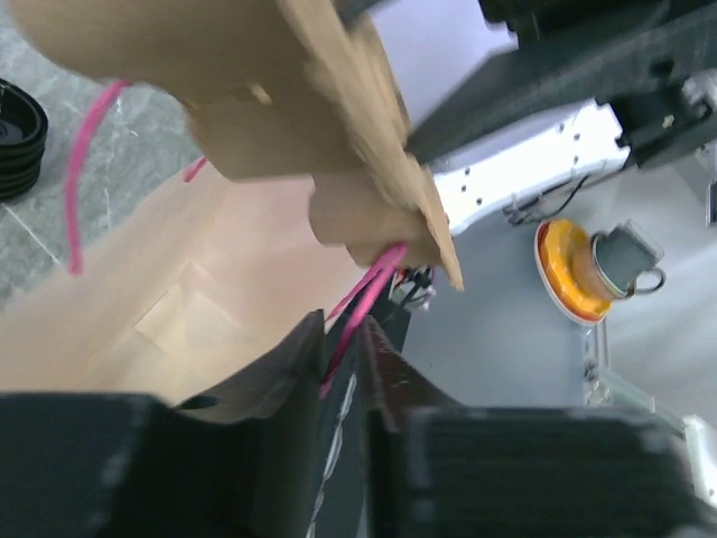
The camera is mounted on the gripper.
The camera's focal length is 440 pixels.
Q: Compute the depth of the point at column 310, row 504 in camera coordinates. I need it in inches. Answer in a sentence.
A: From the lens, the point at column 310, row 504 is about 17.3 in away.
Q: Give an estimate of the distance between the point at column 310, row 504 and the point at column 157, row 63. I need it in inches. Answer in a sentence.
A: The distance of the point at column 310, row 504 from the point at column 157, row 63 is about 17.9 in.
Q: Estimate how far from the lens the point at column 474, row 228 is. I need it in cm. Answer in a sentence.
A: The camera is separated from the point at column 474, row 228 by 76.0 cm.
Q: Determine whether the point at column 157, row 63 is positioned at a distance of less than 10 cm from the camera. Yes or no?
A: Yes.
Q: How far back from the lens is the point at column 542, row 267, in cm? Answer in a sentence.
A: The point at column 542, row 267 lies at roughly 77.9 cm from the camera.
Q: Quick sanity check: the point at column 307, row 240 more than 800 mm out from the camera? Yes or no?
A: No.
